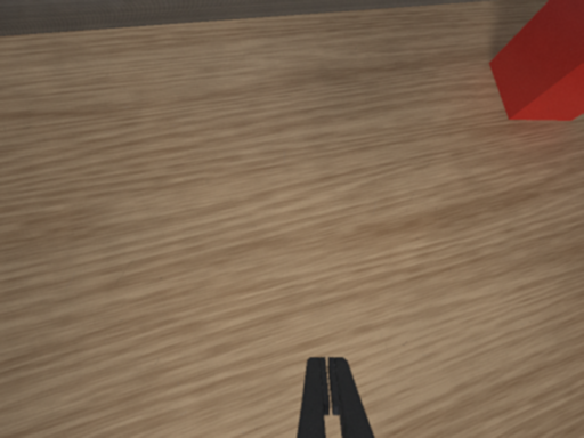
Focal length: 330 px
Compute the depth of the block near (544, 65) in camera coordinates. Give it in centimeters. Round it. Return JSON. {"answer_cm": 21}
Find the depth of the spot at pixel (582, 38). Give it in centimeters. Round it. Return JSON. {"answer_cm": 18}
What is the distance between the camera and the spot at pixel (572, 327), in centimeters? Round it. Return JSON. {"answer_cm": 19}
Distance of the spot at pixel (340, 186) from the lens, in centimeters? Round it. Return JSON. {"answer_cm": 19}
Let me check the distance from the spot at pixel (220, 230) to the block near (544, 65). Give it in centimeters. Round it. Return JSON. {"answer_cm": 22}
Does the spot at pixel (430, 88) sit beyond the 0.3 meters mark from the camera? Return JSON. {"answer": false}
